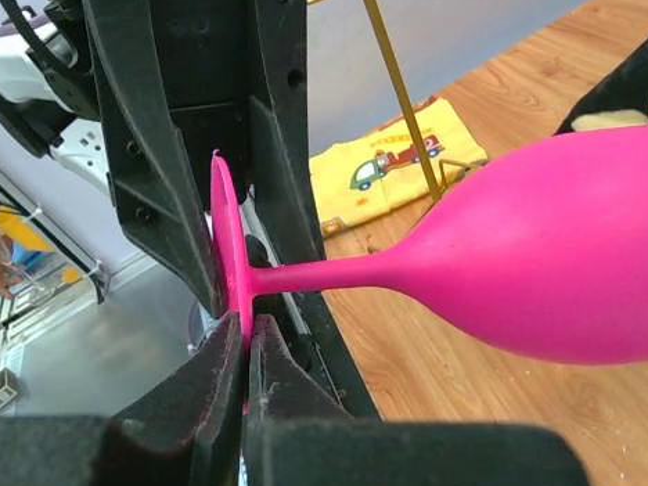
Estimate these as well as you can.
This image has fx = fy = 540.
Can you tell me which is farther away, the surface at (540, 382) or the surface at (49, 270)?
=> Looks like the surface at (49, 270).
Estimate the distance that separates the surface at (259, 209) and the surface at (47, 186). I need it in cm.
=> The distance is about 68.1 cm.
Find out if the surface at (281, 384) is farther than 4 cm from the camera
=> Yes.
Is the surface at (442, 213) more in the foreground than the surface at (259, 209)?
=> Yes.
